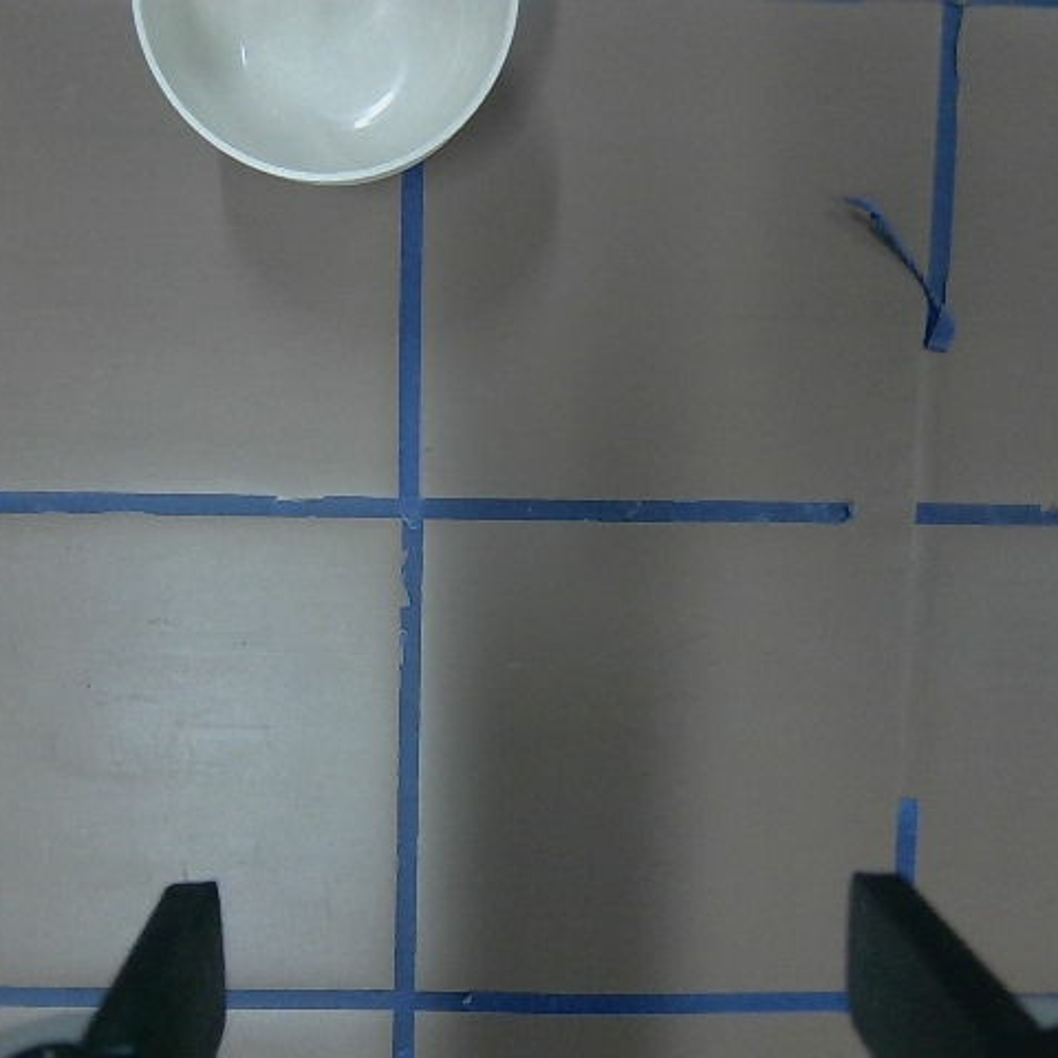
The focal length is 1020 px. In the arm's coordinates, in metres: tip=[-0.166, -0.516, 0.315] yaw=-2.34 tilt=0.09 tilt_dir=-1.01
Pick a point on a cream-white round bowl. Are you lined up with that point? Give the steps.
Cream-white round bowl: at (327, 76)
Where the gripper would land: (467, 635)
Offset right in the image ≈ -0.057 m
Offset up in the image ≈ 0.257 m
Image right, in the arm's axes = (cos(yaw), sin(yaw)) = (cos(-2.34), sin(-2.34)) = (-0.696, -0.718)
Image up, in the arm's axes = (-sin(yaw), cos(yaw)) = (0.718, -0.696)
Move = offset right × image right + offset up × image up = -0.057 × (-0.696, -0.718) + 0.257 × (0.718, -0.696) = (0.224, -0.138) m
New position = tip + move = (-0.166, -0.516) + (0.224, -0.138) = (0.058, -0.654) m
Distance to move = √(0.224² + (-0.138)²) = 0.263 m
Lined up (within 0.02 m)? 0.263 ≥ 0.02, so no
